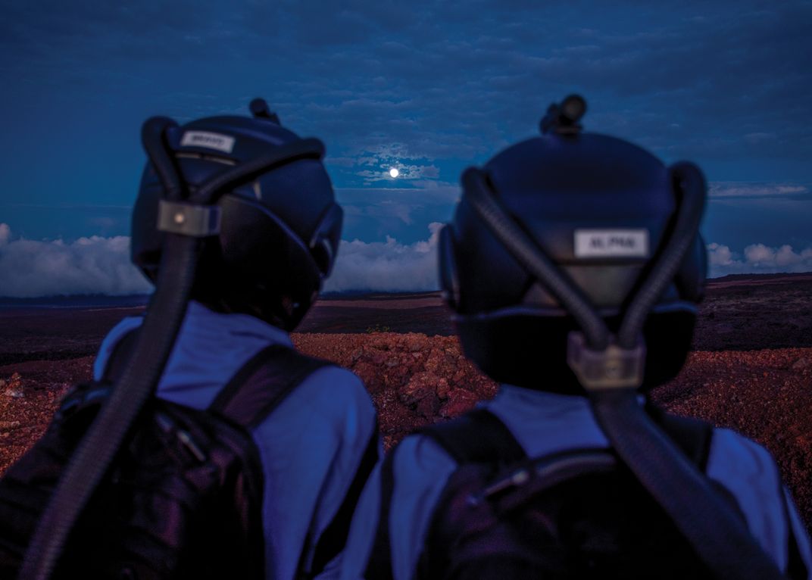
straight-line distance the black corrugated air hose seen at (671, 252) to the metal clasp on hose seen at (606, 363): 13 cm.
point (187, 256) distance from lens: 109 cm.
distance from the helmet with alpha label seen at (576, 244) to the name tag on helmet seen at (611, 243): 3 cm.
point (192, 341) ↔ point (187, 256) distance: 14 cm.
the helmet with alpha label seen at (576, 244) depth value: 88 cm.
